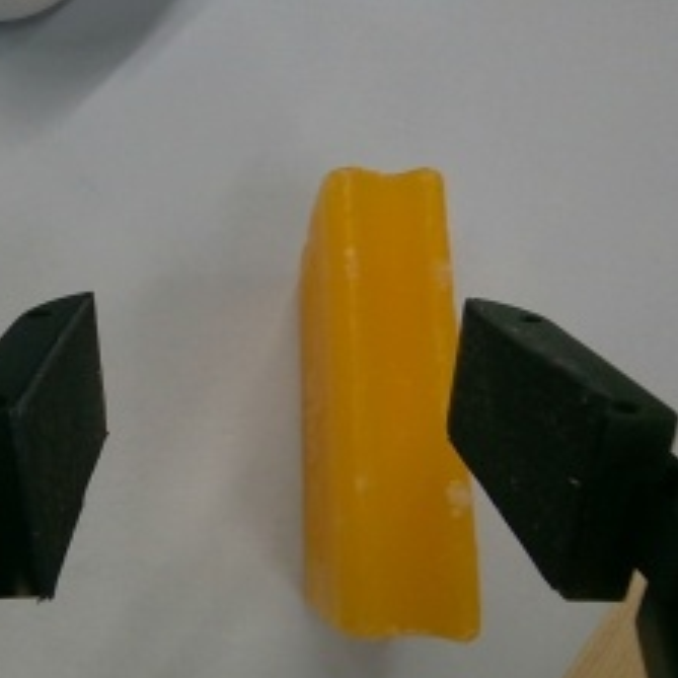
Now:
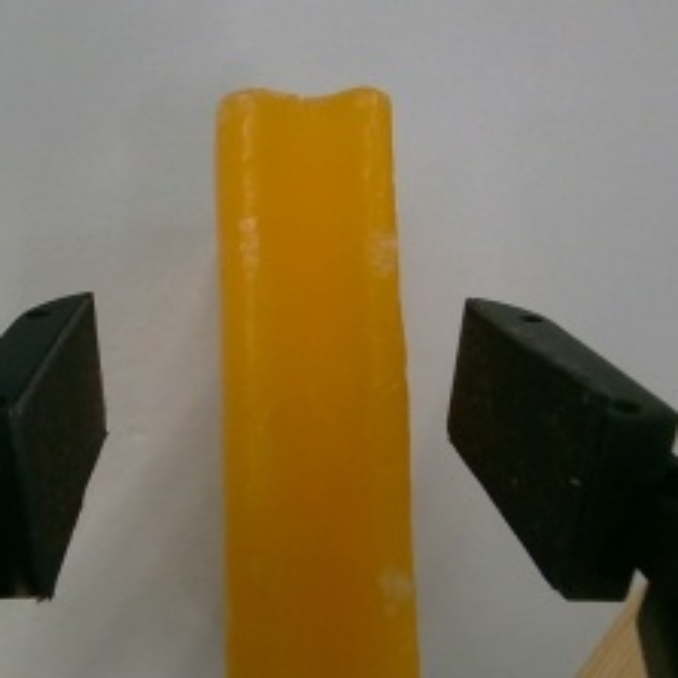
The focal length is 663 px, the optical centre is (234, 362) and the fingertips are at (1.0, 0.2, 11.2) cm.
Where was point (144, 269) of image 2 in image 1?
[234, 307]
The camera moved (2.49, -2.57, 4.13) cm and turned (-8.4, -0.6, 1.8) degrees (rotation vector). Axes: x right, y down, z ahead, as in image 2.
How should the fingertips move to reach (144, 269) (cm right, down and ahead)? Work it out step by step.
In image 1: (234, 307)
Lens distortion: small
Corrected for the turn = (234, 307) rotated by (8.4, 0.6, -1.8) degrees = (238, 207)
Disparity in x = 238 - 144 = 94 px
Pixels from centre = 238 - 234 = 4 px
Depth = (focal length * move right - pixels from centre * move ahead) / disparity = (663 * 2.49 - 4 * 4.13) / 94 = (1650.87 - 16.52) / 94 = 1634.35 / 94 = 17.4 cm
Right of the camera = (x - centre x) * depth / focal length = (144 - 234) * 17.4 / 663 = -2.4 cm
Down from the camera = (y - centre y) * depth / focal length = (269 - 362) * 17.4 / 663 = -2.4 cm
From the fingertips = (right, down, depth) - fingertips = (-2.4, -2.4, 17.4) - (1.0, 0.2, 11.2) = (-3.4, -2.6, 6.2) cm
Between the fingers? no
